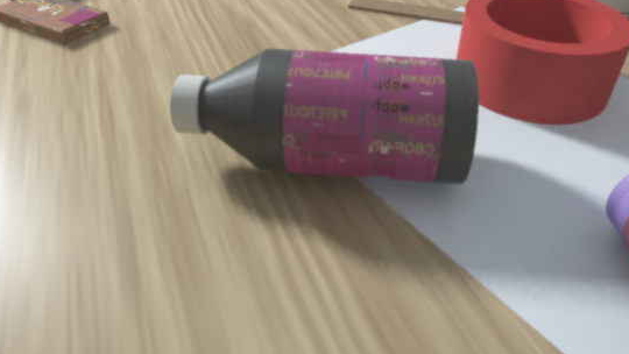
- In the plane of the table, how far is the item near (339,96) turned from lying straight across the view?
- 7 deg
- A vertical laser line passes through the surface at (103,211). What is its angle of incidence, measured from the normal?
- 0 deg
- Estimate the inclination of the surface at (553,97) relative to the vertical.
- 0 deg
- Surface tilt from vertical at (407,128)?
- 26 deg
